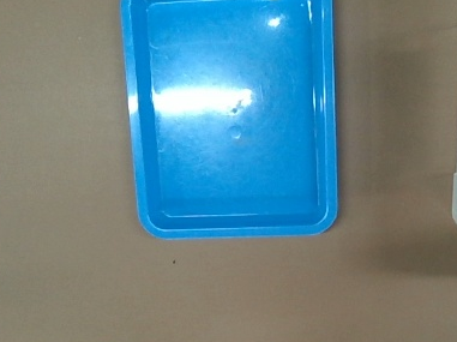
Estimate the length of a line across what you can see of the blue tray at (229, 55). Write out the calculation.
True span ≈ 26.3 cm
Edge pixels: (128, 107), (333, 100)
Span in pixels = √((333 - 128)² + (107 - 100)²) = 205 px
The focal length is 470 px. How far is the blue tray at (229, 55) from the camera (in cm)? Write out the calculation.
Depth = focal length × true span / span in pixels = 470 × 26.3 / 205 = 60.3 cm
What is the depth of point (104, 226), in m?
0.645
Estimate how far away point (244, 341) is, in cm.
66.6
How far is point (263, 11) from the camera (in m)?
0.593
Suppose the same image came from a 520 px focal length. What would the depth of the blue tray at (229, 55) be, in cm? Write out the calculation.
Depth = focal length × true span / span in pixels = 520 × 26.3 / 205 = 66.7 cm
